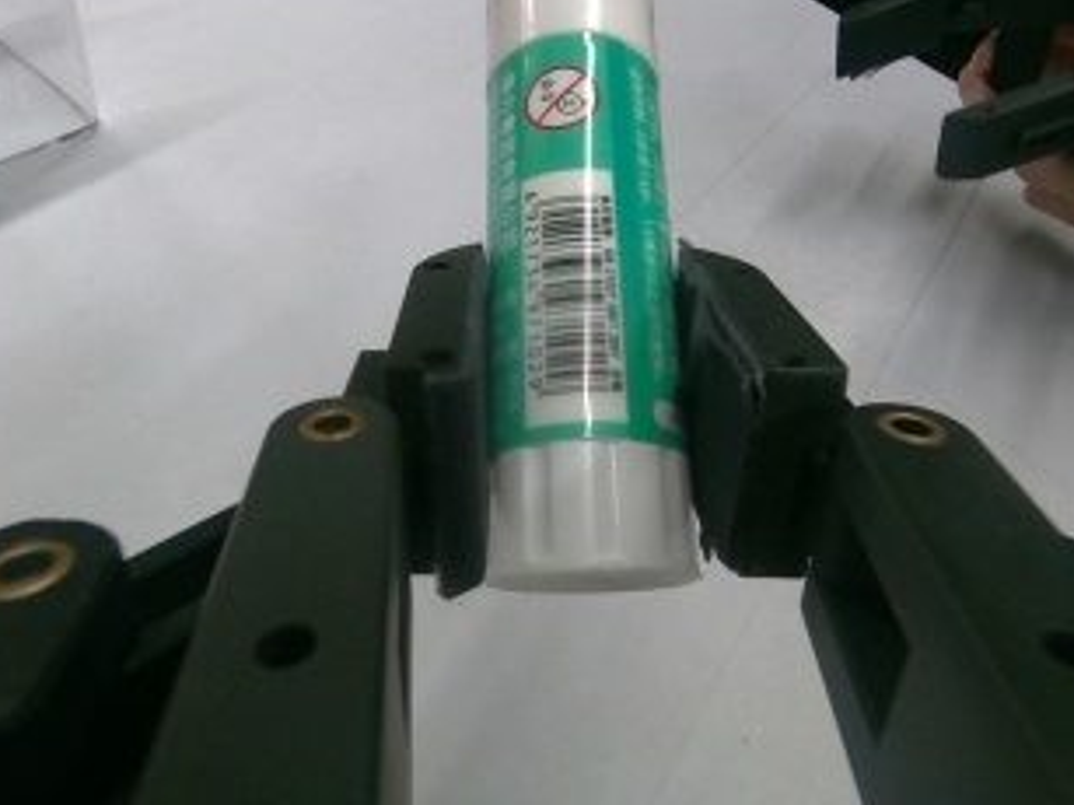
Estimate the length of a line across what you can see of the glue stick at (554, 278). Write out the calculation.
True span: about 2.3 cm
Edges: (491, 278), (673, 278)
Span in pixels = 673 - 491 = 182 px
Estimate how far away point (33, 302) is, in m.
0.199
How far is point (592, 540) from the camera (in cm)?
8.1
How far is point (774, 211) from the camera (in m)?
0.312
